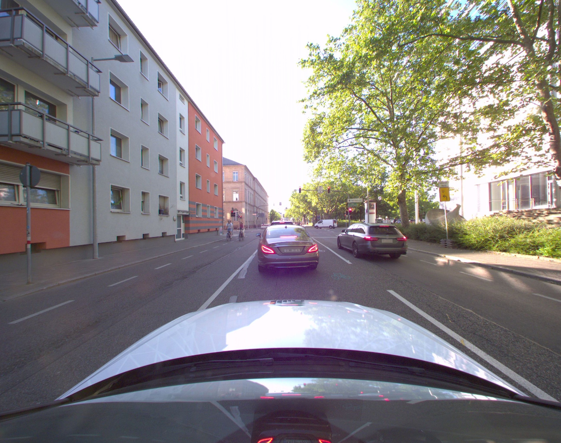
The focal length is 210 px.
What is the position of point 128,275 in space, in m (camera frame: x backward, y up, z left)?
(-6.62, -1.71, 4.92)

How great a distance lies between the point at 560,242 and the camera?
6.78 meters

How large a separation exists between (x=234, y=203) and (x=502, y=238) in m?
41.2

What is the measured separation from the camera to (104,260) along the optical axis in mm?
8780

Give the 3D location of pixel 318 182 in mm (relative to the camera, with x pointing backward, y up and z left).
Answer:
(-48784, 8646, -7858)

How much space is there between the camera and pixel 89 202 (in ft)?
29.8

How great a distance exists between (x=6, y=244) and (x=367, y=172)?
887 inches

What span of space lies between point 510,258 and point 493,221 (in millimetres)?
3090

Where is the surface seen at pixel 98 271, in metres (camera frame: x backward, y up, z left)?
(-6.98, -1.69, 6.19)

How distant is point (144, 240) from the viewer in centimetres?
1277

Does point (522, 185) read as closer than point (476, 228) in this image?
No

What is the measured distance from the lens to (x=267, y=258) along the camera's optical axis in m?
5.73

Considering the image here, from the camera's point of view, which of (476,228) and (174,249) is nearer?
(476,228)

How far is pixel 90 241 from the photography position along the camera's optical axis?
907 cm

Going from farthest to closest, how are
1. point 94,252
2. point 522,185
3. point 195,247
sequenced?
point 522,185 → point 195,247 → point 94,252

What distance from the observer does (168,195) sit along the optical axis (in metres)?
15.1

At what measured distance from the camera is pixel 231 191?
44763 millimetres

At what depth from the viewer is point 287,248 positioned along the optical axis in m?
5.81

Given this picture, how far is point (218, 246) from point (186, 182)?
7.17 meters

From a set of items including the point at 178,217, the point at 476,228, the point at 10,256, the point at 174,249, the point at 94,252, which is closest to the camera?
the point at 10,256

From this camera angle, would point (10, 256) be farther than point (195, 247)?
No

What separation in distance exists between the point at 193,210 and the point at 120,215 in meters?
8.38

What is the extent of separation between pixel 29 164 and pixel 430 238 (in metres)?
18.4
